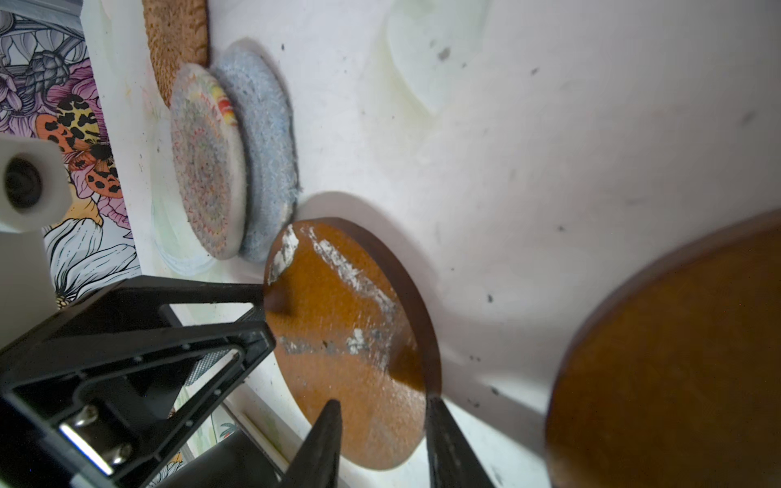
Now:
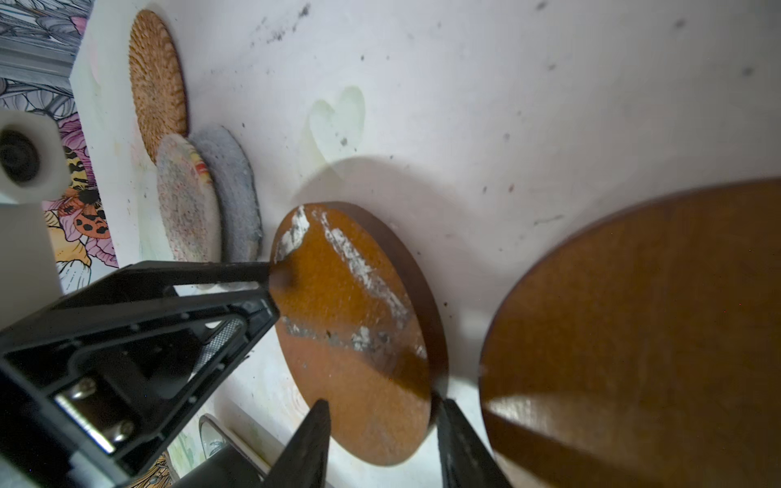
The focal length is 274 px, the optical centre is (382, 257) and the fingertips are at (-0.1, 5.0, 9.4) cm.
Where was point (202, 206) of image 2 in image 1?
[224, 156]
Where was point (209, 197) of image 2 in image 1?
[233, 144]
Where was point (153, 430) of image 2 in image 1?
[151, 453]
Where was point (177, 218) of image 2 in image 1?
[194, 172]
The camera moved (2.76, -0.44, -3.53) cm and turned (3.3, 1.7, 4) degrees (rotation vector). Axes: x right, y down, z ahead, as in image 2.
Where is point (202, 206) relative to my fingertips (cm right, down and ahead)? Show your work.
Match in image 1: (224, 156)
Lens distortion: small, but non-square pixels can throw off triangulation
Estimated depth ≈ 18.5 cm
Right of the camera ≈ -12.1 cm
Down from the camera ≈ -3.3 cm
Offset = (right, down, depth) − fingertips = (-12.1, -3.3, 18.5) − (-0.1, 5.0, 9.4) = (-12.0, -8.3, 9.1) cm
Would the fingertips close on that exact spot? no
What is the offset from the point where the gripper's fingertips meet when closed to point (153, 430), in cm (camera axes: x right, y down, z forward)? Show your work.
Match in image 1: (151, 453)
Lens distortion: small
Corrected for the turn = (151, 453) rotated by (-3.3, -1.7, -4) degrees = (141, 501)
Disparity in y = 501 − 430 = 71 px
Pixels from centre = 501 − 257 = 244 px
Depth = (focal length × move down − pixels from centre × move ahead) ÷ disparity = (274 × (-0.44) − 244 × (-3.53)) ÷ 71 = (-120.56 − (-861.32)) ÷ 71 = 740.76 ÷ 71 = 10.4 cm
Right of the camera ≈ -8.7 cm
Down from the camera ≈ 6.1 cm
Offset = (right, down, depth) − fingertips = (-8.7, 6.1, 10.4) − (-0.1, 5.0, 9.4) = (-8.6, 1.1, 1.0) cm
Would the fingertips close on that exact spot? no
